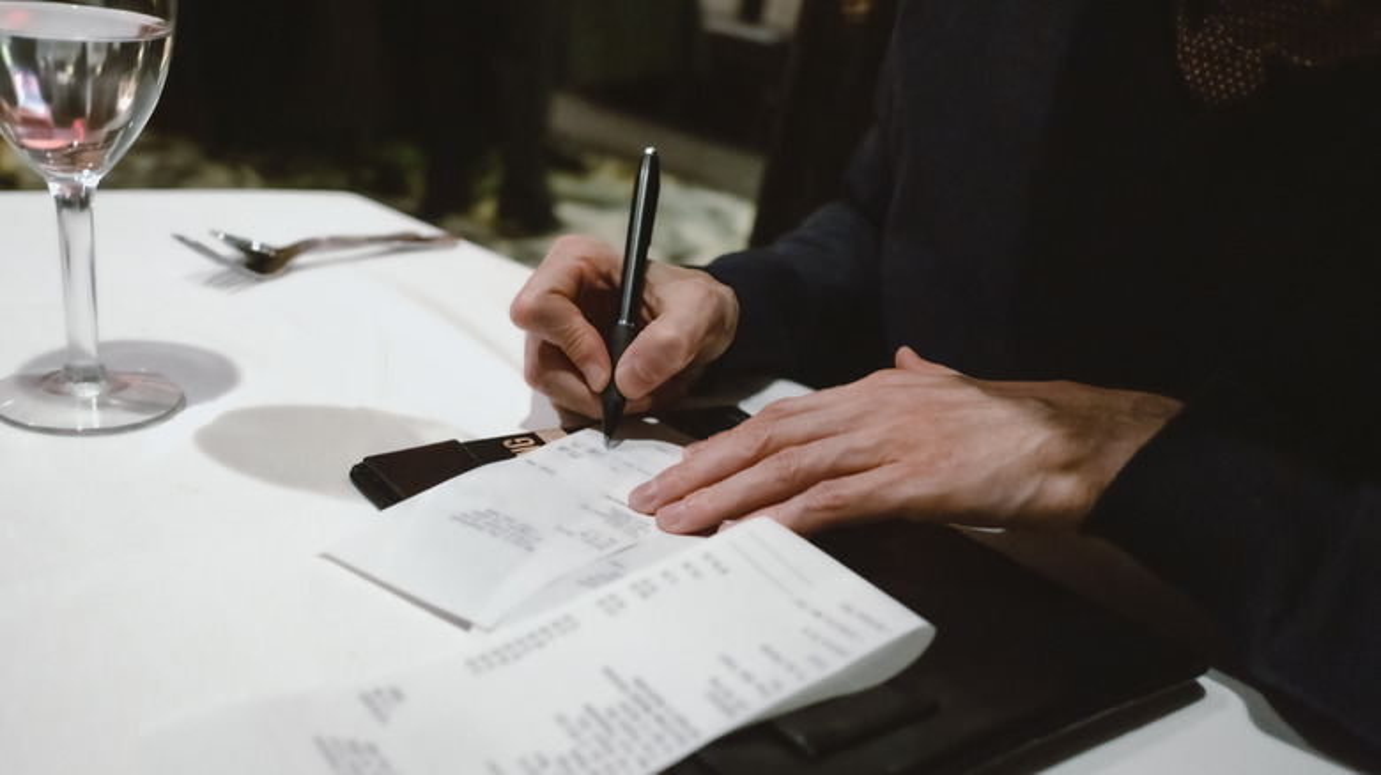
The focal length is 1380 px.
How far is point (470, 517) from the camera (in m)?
0.51
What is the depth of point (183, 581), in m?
0.47
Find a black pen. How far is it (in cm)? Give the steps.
Location: (631, 285)
Edge pixels: (606, 445), (652, 151)
Apparent span = √((652 − 606)² + (445 − 151)²) = 298 px
Real span ≈ 13.6 cm
Depth = focal length × real span ÷ apparent span = 1380 × 13.6 ÷ 298 = 63.0 cm
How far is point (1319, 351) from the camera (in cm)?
56.0
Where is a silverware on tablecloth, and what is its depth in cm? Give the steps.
Location: (287, 252)
Edge pixels: (181, 241), (457, 237)
Apparent span = √((457 − 181)² + (241 − 237)²) = 276 px
Real span ≈ 15.3 cm
Depth = focal length × real span ÷ apparent span = 1380 × 15.3 ÷ 276 = 76.5 cm
